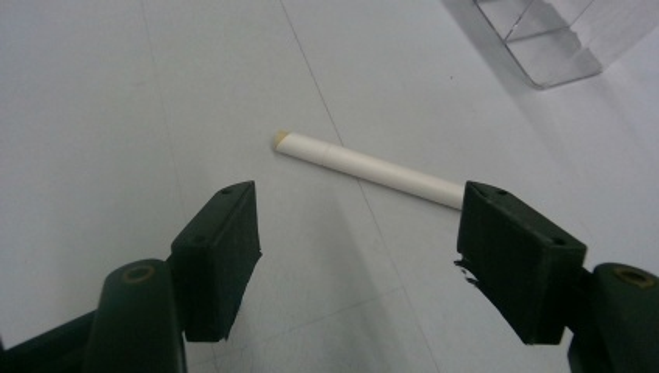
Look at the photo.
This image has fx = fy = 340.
Which is closer to where the photo was taken from, point x=509, y=260 or the white stick at x=369, y=168?
[A] the white stick at x=369, y=168
[B] point x=509, y=260
[B]

distance camera point x=547, y=176
[A] 12.1 cm
[B] 19.7 cm
[B]

How far are point x=509, y=260 and the white stick at x=369, y=168 from each other?
[A] 10.7 cm
[B] 5.3 cm
[A]

Less than 30 cm between the lens and point x=460, y=174?
[A] No
[B] Yes
[B]

How far does the camera sit from point x=387, y=139?
[A] 12.0 cm
[B] 19.9 cm
[B]

